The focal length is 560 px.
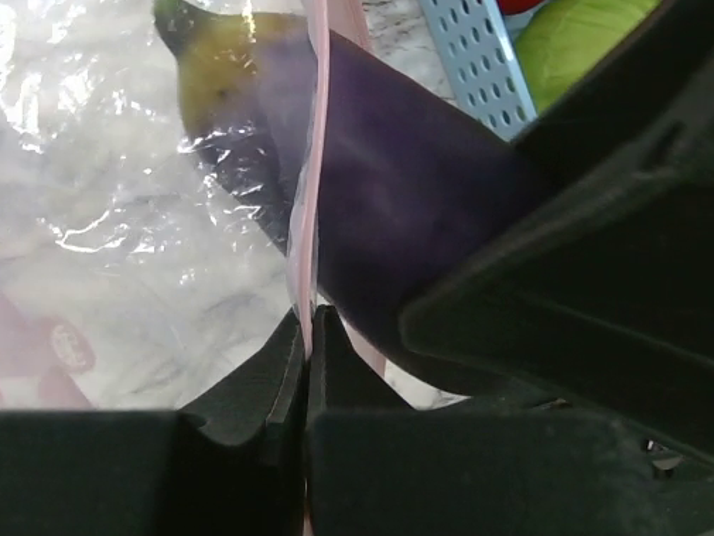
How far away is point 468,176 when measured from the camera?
144 mm

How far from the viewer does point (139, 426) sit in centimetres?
3.2

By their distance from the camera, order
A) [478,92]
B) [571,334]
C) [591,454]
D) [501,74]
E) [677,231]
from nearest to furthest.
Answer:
[591,454]
[677,231]
[571,334]
[501,74]
[478,92]

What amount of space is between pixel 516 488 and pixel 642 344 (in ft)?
0.313

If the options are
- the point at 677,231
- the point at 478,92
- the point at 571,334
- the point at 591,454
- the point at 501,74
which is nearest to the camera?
the point at 591,454

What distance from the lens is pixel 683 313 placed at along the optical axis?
104 mm

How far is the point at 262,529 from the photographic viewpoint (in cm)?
6.0

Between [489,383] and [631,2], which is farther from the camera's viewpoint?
[631,2]

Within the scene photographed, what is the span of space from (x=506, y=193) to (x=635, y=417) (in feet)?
0.202

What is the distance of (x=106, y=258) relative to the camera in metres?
0.299

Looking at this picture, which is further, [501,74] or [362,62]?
[501,74]

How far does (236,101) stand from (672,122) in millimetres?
96

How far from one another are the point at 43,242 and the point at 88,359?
69mm

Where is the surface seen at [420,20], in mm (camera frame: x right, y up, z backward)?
(38, 148, -327)

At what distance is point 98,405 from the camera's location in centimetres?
30.9

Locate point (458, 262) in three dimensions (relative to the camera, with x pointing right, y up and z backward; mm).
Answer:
(25, 1, -139)

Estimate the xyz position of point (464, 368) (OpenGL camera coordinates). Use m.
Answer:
(0.029, -0.027, -0.152)

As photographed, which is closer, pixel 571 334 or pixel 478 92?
pixel 571 334

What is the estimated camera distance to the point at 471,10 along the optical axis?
26.7 cm

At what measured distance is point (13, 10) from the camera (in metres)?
0.273

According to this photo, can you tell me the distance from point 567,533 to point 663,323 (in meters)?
0.091

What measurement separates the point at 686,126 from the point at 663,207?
16mm

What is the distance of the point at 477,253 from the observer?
0.125m
